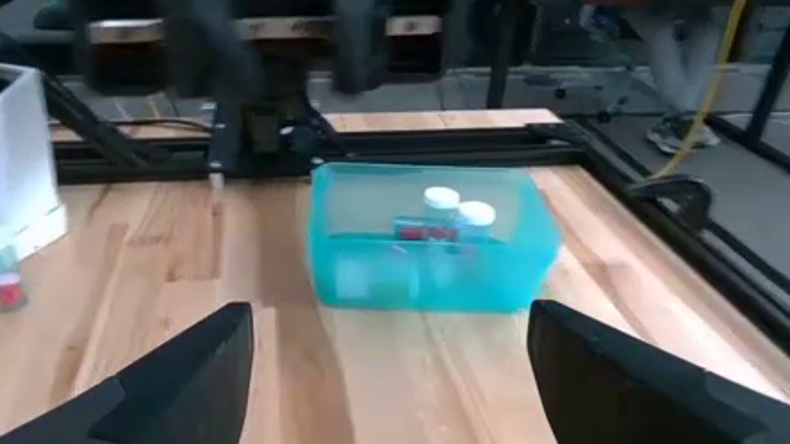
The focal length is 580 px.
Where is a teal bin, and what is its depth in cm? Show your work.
Location: (480, 271)
Edges: (309, 234), (558, 242)
Size in the image = √((558 − 309)² + (242 − 234)²) = 249 px
Real size ≈ 17.6 cm
Depth = focal length × real size / size in the image = 580 × 17.6 / 249 = 41.0 cm
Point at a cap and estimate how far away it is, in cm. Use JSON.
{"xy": [477, 213], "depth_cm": 43.8}
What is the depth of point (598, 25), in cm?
310.3
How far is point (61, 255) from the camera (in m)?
0.478
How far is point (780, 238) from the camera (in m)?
2.133
